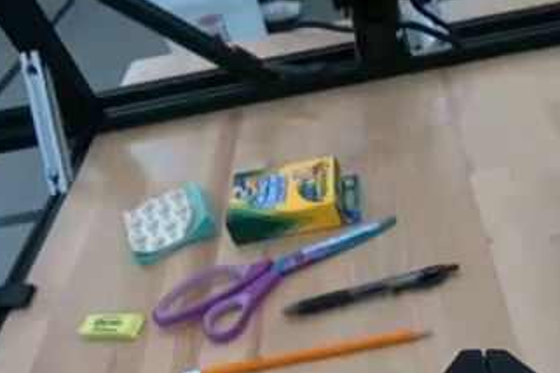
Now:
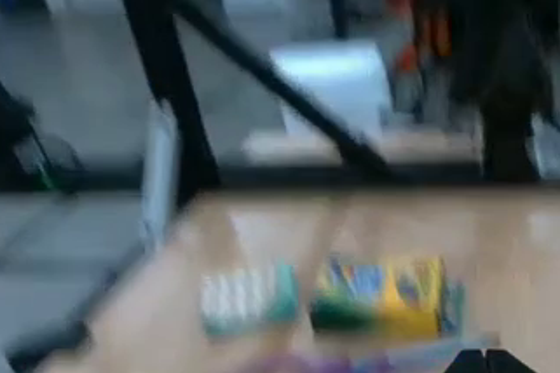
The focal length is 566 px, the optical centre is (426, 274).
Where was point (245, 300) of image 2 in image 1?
[166, 226]
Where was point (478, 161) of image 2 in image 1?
[355, 54]
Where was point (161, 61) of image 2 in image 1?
[11, 6]
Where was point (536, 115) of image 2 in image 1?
[403, 0]
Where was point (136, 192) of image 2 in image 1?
[31, 147]
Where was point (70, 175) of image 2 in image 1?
out of view
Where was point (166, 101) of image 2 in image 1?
[30, 47]
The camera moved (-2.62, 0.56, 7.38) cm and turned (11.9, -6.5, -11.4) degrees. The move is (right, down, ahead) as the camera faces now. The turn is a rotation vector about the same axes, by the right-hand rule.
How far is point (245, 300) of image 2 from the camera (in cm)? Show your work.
Match in image 1: (166, 226)
Lens distortion: small
Without the rotation = (166, 226) rotated by (-11.9, 6.5, 11.4) degrees = (243, 301)
Shift in x = 243 - 245 = -2 px, too small to triangulate
Estimated depth ≈ 46.4 cm
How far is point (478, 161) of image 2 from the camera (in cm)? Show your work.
Match in image 1: (355, 54)
Lens distortion: small
Without the rotation = (355, 54) rotated by (-11.9, 6.5, 11.4) degrees = (452, 178)
Shift in x = 452 - 478 = -26 px
Pixels from centre = 452 - 426 = 26 px
Depth = (focal length × move right - pixels from centre × move ahead) / shift = (566 × (-2.62) - 26 × 7.38) / (-26) = (-1482.92 - 191.88) / (-26) = -1674.8 / (-26) = 64.4 cm
